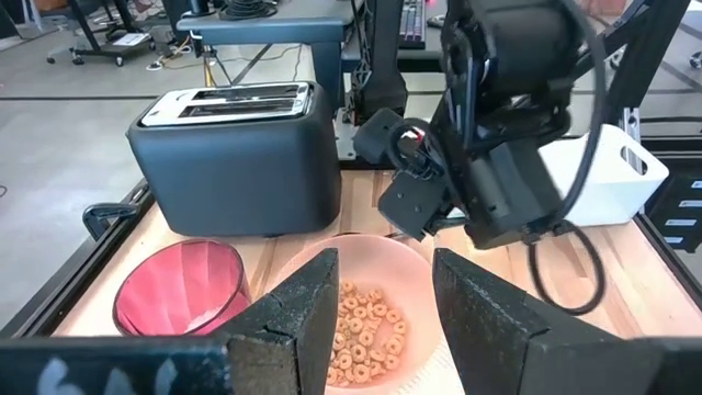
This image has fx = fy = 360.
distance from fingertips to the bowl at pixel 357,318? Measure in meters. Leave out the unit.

0.299

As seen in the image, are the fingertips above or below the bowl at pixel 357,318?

above

